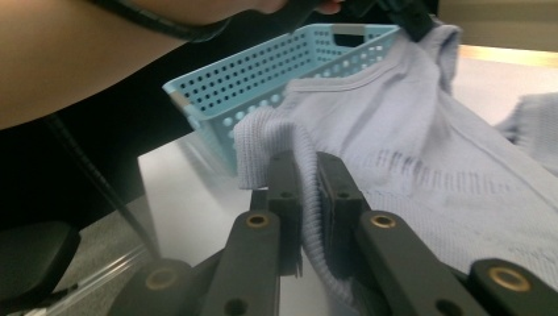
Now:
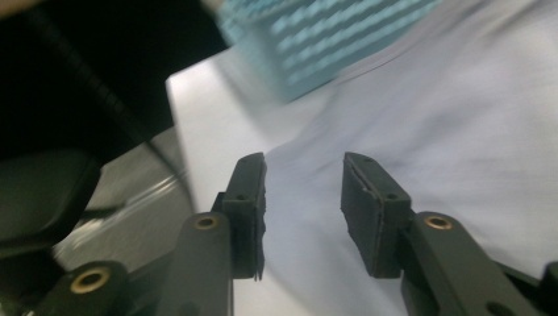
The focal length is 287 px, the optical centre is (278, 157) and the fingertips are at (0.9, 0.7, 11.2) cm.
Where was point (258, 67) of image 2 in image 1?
[214, 148]
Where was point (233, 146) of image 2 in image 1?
[195, 211]
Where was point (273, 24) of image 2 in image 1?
[224, 119]
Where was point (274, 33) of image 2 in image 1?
[226, 125]
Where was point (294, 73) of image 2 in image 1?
[240, 153]
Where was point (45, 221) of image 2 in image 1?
[24, 288]
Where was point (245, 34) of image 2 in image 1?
[202, 127]
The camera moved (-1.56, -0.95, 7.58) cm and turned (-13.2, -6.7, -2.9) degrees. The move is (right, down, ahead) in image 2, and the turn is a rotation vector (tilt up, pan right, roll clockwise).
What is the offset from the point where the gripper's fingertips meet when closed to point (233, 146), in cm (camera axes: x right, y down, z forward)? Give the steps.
Same point in image 1: (195, 211)
Lens distortion: small
Corrected for the turn = (195, 211) rotated by (13.2, 6.7, 2.9) degrees = (231, 140)
Disparity in y = 140 - 146 = -6 px, too small to triangulate
Estimated depth ~ 24.7 cm
Right of the camera = (x - centre x) * depth / focal length = (233 - 278) * 24.7 / 287 = -3.9 cm
Down from the camera = (y - centre y) * depth / focal length = (146 - 157) * 24.7 / 287 = -0.9 cm
From the fingertips = (right, down, depth) - fingertips = (-3.9, -0.9, 24.7) - (0.9, 0.7, 11.2) = (-4.8, -1.6, 13.5) cm
Would closing now pinch that exact spot? no
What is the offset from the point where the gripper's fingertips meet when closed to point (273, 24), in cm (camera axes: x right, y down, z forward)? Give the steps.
Same point in image 1: (224, 119)
Lens distortion: small, but the point shifts too little to triangulate reliably
Estimated depth ~ 21.0 cm
Right of the camera = (x - centre x) * depth / focal length = (273 - 278) * 21.0 / 287 = -0.4 cm
Down from the camera = (y - centre y) * depth / focal length = (24 - 157) * 21.0 / 287 = -9.7 cm
From the fingertips = (right, down, depth) - fingertips = (-0.4, -9.7, 21.0) - (0.9, 0.7, 11.2) = (-1.3, -10.4, 9.8) cm
Would closing now pinch that exact spot? no
